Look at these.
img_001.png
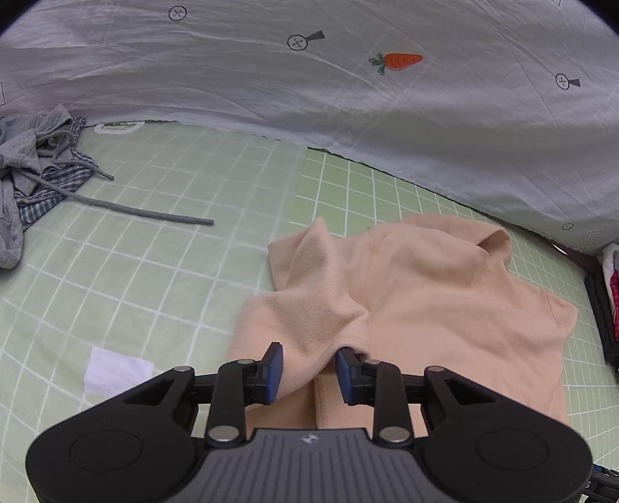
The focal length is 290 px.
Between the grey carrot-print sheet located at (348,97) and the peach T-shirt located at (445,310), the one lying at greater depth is the grey carrot-print sheet.
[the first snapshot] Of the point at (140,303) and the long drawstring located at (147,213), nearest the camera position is the point at (140,303).
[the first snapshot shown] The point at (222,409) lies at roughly 7.0 cm from the camera.
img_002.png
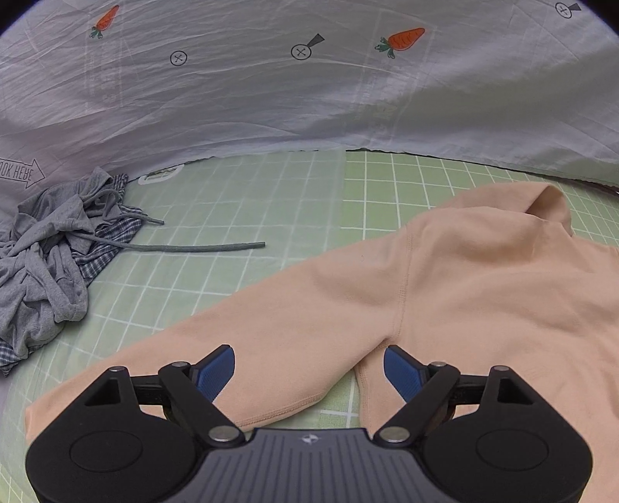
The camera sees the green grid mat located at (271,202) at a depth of 34.4 cm.
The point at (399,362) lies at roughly 12.0 cm from the camera.
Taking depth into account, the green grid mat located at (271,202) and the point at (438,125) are 27.6 cm apart.
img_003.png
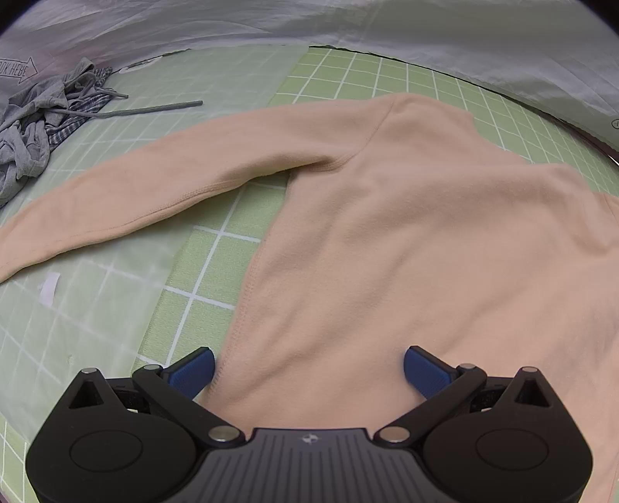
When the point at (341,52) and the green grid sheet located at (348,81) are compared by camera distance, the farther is the point at (341,52).
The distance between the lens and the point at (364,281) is 16.3 cm.
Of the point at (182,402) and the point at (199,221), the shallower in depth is the point at (182,402).
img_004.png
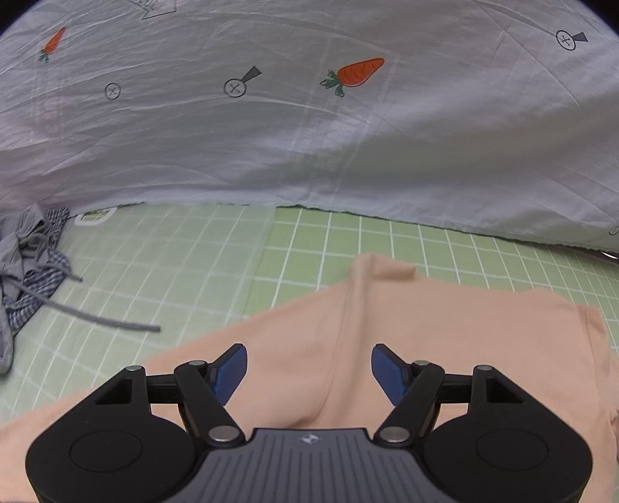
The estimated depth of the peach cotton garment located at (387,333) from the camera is 24.8 cm.
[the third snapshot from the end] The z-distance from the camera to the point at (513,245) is 23.1 cm.
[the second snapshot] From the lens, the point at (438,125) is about 35.3 cm away.
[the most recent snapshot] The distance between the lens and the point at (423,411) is 6.8 cm.
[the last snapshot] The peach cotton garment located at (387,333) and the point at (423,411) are 18.4 cm apart.
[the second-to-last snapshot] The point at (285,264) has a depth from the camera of 16.5 cm.
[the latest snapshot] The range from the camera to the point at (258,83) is 27.9 cm.
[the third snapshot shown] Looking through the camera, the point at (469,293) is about 16.1 cm away.
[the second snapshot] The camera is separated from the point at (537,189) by 22.4 cm.
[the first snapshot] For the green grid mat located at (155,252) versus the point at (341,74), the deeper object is the point at (341,74).
